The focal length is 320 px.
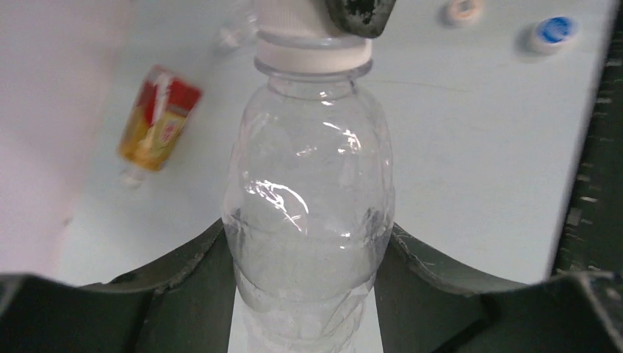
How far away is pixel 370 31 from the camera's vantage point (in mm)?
66

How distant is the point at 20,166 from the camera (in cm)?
51.9

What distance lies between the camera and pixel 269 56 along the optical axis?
78 mm

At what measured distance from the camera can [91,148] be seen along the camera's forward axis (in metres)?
0.587

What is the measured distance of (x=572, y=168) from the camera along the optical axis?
10.42 inches

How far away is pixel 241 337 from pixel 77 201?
0.431 m

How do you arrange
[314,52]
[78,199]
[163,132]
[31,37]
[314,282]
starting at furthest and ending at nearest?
[78,199] → [31,37] → [163,132] → [314,282] → [314,52]

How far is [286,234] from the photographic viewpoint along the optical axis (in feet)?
0.303

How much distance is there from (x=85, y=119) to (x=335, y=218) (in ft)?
2.183

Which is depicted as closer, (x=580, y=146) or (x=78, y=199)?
(x=580, y=146)

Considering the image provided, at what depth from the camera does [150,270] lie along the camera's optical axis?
85mm

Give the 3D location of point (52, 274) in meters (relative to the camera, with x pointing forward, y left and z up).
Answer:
(0.581, 0.486, -0.181)

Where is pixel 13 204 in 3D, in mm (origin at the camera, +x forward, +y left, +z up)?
(522, 501, -46)

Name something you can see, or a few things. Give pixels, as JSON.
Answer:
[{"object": "clear bottle", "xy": [308, 207]}]

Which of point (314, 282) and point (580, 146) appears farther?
point (580, 146)

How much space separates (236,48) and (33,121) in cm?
37.5

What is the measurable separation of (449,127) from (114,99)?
57.5 centimetres

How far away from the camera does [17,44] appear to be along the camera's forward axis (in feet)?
1.598
